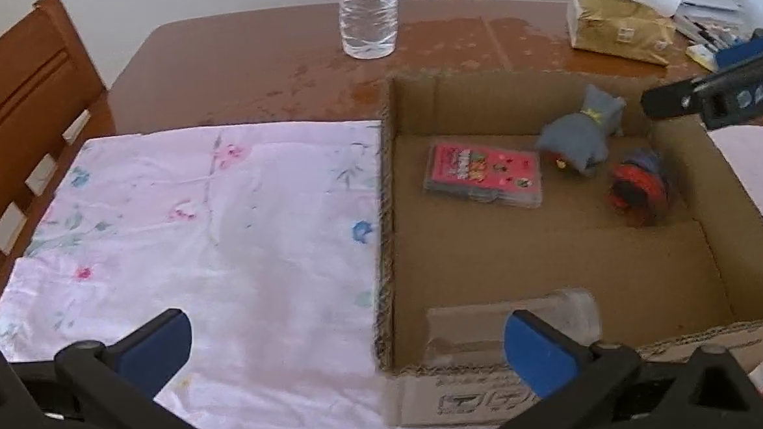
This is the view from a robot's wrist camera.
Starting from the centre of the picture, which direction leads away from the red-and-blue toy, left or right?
Left.

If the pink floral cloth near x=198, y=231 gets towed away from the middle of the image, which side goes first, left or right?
Left.

